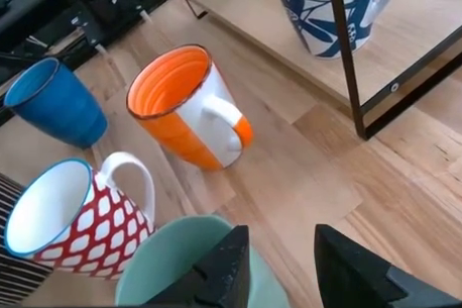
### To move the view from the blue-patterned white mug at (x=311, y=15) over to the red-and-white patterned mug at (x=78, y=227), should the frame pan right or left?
left

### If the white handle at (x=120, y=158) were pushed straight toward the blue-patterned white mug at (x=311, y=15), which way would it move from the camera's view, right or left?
right

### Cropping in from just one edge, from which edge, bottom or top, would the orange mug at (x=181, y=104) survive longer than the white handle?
bottom

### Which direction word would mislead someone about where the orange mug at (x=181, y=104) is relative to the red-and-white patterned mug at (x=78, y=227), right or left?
left

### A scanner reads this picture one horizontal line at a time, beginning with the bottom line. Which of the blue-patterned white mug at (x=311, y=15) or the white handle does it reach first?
the white handle

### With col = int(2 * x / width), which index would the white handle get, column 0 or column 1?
column 0

